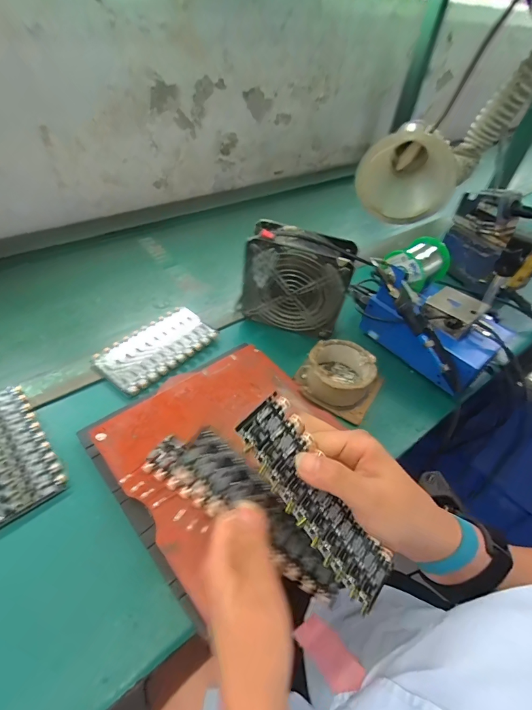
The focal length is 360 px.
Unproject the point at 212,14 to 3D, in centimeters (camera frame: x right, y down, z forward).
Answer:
(-10.2, -64.7, 69.1)

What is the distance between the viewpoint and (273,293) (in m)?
0.537

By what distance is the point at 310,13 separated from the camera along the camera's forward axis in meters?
0.838

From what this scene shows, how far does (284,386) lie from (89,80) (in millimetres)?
653

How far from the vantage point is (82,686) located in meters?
0.293

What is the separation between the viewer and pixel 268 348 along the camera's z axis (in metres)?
0.556

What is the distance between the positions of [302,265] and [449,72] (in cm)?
129.9

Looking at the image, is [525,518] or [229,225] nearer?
[229,225]

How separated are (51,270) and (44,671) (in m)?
0.571

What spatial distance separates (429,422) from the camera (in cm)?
49.7

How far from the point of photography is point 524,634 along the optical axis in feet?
0.697

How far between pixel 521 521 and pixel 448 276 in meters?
0.699

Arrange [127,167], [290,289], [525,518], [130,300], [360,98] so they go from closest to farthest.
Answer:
1. [290,289]
2. [130,300]
3. [127,167]
4. [525,518]
5. [360,98]

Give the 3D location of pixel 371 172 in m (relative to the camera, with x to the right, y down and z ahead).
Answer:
(0.211, -0.364, 0.726)

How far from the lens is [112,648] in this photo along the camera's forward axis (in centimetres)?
31.0

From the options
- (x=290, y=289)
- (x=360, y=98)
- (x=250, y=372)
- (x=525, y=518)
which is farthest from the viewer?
(x=360, y=98)

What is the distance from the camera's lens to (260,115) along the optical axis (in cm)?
89.1

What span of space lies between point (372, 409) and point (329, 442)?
0.886 feet

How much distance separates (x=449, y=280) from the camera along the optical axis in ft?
2.417

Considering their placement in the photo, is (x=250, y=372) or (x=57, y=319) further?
(x=57, y=319)

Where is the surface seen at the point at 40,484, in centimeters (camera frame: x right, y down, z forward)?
(-23.5, 13.5, 38.0)

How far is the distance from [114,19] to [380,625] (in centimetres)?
97.5

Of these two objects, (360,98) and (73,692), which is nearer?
(73,692)
